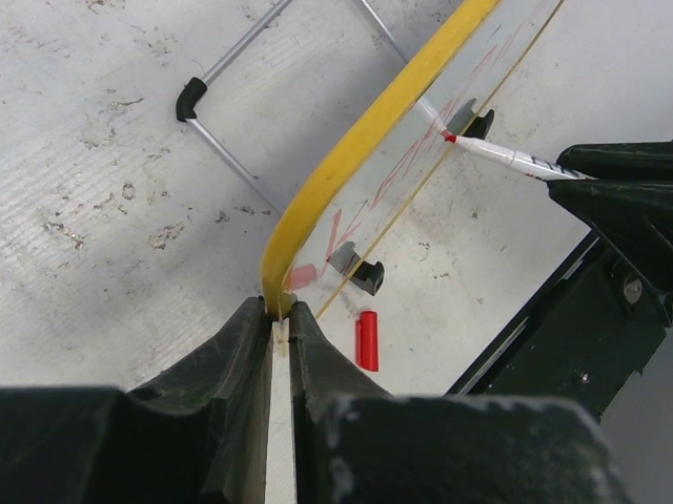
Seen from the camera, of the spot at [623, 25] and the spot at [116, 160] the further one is the spot at [623, 25].
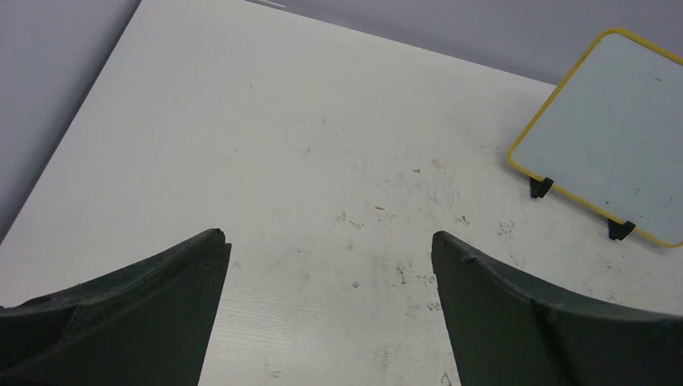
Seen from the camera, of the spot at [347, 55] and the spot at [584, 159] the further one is the spot at [347, 55].
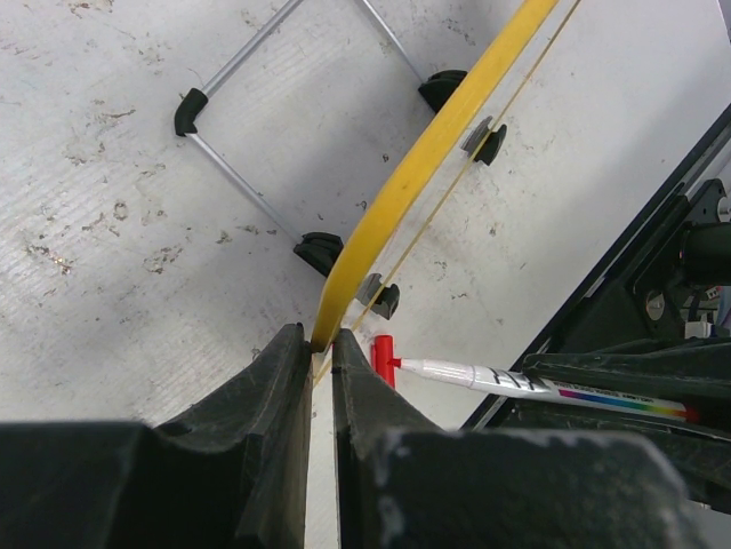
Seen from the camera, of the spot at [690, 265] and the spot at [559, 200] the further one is the spot at [690, 265].
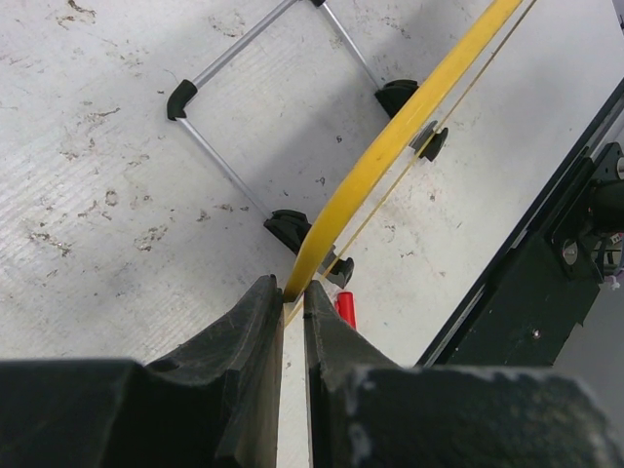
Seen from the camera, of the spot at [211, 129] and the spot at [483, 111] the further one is the spot at [483, 111].
